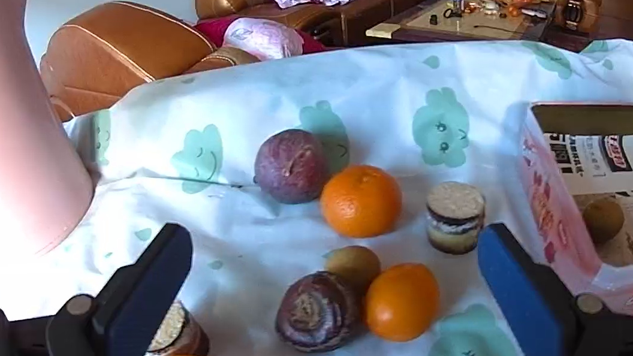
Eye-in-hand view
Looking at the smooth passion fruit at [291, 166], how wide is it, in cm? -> Maybe 5 centimeters.
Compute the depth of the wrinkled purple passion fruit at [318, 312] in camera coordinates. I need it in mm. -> The depth is 146 millimeters.
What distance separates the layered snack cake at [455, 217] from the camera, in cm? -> It's 18 centimeters away.
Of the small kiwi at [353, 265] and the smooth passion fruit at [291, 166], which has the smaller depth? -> Looks like the small kiwi.
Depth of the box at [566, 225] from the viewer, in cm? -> 15 centimeters or so.
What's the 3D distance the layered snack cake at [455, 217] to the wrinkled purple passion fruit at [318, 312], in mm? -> Roughly 85 millimeters in a straight line.
